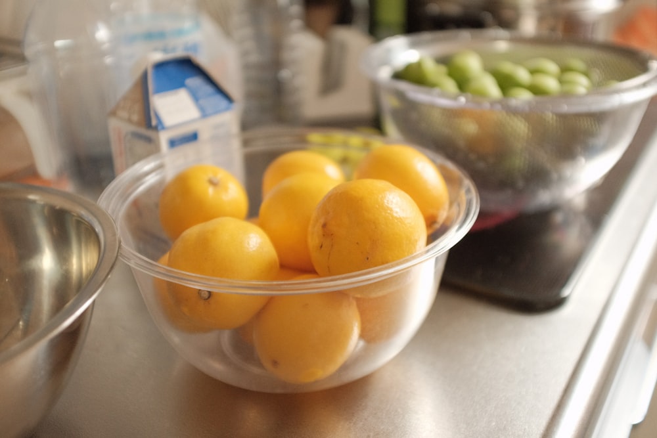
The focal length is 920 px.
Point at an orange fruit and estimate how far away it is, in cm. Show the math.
Position in the image: (363, 227)
Endpoints: (308, 243), (420, 211)
Span in pixels = √((420 − 308)² + (243 − 211)²) = 116 px
Real span ≈ 6.5 cm
Distance from the camera = focal length × real span / span in pixels = 920 × 6.5 / 116 = 51.6 cm
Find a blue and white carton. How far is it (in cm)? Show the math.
Position in the image: (173, 113)
Endpoints: (108, 121), (235, 107)
Span in pixels = √((235 − 108)² + (121 − 107)²) = 128 px
Real span ≈ 9.6 cm
Distance from the camera = focal length × real span / span in pixels = 920 × 9.6 / 128 = 69.0 cm
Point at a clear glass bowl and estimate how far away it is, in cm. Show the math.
Position in the image: (232, 344)
Endpoints: (122, 241), (440, 276)
Span in pixels = √((440 − 122)² + (276 − 241)²) = 320 px
Real span ≈ 19.3 cm
Distance from the camera = focal length × real span / span in pixels = 920 × 19.3 / 320 = 55.5 cm
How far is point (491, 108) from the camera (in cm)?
67.5
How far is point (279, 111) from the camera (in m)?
0.987
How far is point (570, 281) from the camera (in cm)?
65.1
